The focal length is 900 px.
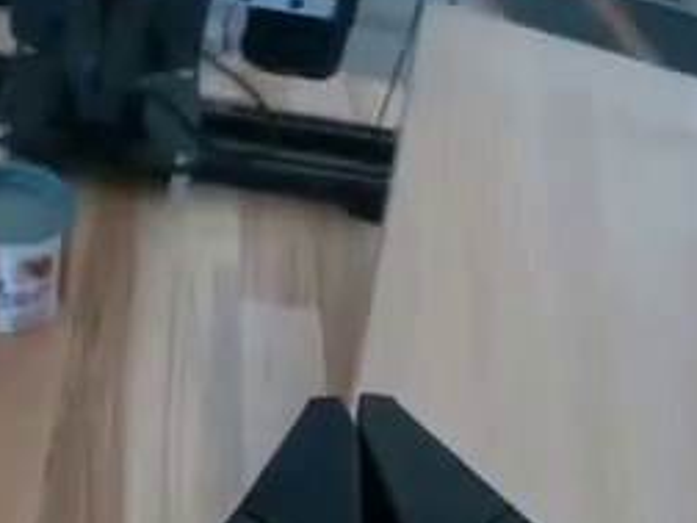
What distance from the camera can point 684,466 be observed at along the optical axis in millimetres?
265

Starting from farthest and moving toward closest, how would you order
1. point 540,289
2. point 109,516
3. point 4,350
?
point 4,350
point 109,516
point 540,289

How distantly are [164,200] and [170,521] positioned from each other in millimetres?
227

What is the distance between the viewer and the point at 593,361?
292 millimetres

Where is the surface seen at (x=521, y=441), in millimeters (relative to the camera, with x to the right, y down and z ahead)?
(47, 50, 254)

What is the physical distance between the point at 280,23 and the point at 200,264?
183 mm

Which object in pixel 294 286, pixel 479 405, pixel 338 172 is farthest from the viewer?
pixel 338 172

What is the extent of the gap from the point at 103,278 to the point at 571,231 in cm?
24.9

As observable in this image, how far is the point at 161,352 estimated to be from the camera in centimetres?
44.0

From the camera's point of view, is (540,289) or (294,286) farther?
(294,286)

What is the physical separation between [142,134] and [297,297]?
14.3cm

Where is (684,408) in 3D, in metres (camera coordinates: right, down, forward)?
(0.103, 0.046, 0.287)

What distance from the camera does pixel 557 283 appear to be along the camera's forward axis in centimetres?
31.9

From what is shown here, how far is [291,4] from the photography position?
1.151ft

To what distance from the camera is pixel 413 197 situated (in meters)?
0.336

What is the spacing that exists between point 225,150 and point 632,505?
1.249 ft

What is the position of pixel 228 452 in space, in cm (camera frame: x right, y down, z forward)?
(-5.7, 8.8, 40.6)

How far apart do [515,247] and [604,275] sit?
3.3 centimetres

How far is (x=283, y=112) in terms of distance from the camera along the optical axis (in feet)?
2.016

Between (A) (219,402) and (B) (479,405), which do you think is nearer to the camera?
(B) (479,405)

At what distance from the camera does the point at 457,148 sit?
0.375m

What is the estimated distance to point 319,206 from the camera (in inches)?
22.80

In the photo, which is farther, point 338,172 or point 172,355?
point 338,172
